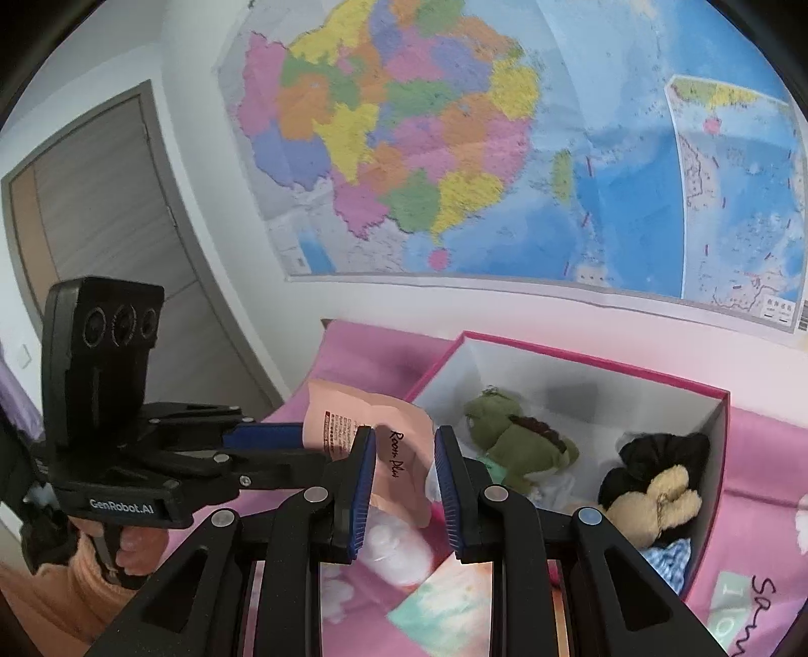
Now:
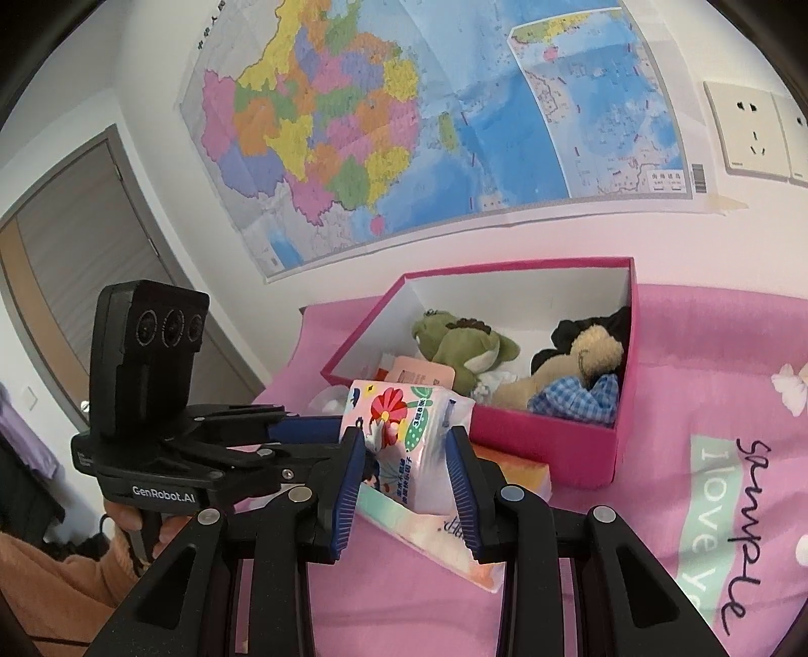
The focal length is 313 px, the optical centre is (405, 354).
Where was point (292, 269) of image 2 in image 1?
[321, 275]
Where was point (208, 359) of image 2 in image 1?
[214, 342]
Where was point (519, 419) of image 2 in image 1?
hidden
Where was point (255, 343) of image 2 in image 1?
[265, 334]
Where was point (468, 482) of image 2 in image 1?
on the gripper
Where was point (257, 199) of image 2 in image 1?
[291, 191]
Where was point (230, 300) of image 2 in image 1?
[246, 287]
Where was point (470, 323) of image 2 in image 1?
[542, 429]
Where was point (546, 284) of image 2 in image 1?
[631, 392]
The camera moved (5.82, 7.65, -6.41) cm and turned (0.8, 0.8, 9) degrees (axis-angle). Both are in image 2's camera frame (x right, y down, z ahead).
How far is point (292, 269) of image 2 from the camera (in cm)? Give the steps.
Same point in image 1: (321, 275)
Lens distortion: too large to triangulate
Depth: about 67.3 cm
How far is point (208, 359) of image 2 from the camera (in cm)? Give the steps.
Same point in image 1: (214, 342)
Lens distortion: too large to triangulate
Depth: about 131.3 cm
